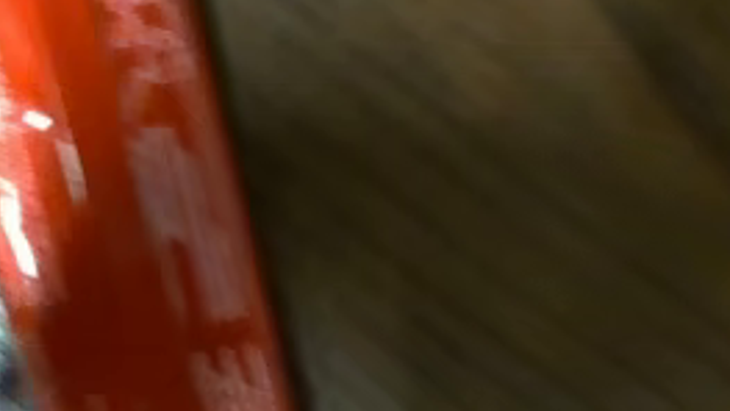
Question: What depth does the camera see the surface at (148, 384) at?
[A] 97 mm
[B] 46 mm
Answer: A

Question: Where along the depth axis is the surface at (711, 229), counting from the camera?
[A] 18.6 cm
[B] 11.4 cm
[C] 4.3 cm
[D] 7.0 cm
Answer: B

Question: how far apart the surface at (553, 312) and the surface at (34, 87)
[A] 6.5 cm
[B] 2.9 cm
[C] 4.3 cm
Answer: A

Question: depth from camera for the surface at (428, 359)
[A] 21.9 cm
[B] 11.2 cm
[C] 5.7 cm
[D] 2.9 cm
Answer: B

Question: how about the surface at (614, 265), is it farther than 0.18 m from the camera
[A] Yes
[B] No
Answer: B

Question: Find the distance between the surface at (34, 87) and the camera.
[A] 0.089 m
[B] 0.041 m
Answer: A

